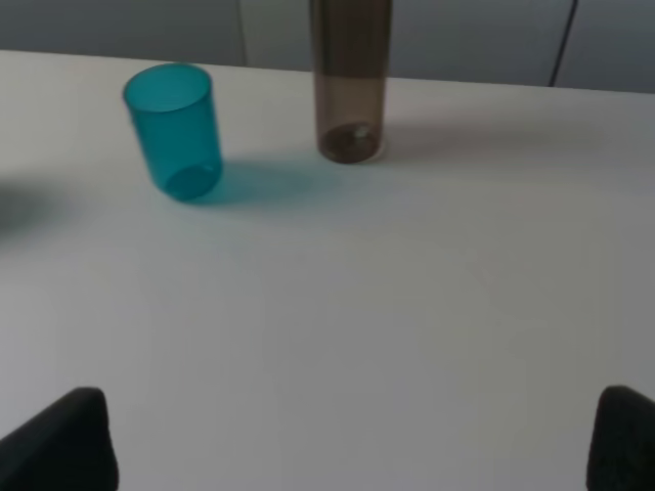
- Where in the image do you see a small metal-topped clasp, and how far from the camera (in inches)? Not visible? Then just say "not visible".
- not visible
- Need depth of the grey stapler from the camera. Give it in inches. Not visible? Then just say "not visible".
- not visible
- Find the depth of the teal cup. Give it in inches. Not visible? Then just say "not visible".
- about 19.2 in
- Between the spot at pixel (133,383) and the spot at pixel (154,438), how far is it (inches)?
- about 1.8 in
